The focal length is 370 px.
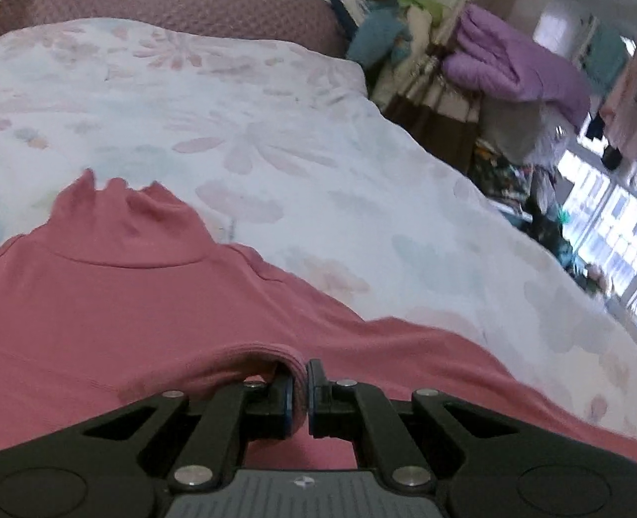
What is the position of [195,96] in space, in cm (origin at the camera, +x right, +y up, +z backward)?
(-30.6, 41.6, -84.2)

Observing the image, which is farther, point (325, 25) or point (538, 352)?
point (325, 25)

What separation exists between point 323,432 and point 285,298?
21.8 cm

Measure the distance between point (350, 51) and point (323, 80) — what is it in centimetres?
47.8

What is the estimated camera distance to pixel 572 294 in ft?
1.704

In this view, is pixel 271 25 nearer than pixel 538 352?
No

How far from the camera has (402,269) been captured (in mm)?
433

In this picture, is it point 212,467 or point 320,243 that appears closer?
point 212,467

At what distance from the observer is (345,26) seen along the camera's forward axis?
1.594 metres

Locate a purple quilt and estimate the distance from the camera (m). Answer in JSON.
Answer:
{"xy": [511, 66], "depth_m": 1.163}

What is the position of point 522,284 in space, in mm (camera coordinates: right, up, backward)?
(320, -37, -515)

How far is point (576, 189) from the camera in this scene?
2.358 metres

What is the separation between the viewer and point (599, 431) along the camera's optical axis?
0.974ft

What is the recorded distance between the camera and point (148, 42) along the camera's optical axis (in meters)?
1.174

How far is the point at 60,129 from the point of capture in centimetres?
46.7

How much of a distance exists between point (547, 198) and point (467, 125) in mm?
681

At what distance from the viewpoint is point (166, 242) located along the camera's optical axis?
0.996 feet

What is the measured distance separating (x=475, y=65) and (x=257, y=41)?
0.899m

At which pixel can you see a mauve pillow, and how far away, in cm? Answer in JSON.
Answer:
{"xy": [168, 2], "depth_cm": 129.0}

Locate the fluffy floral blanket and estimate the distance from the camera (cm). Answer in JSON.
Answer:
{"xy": [203, 111], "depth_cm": 74.0}
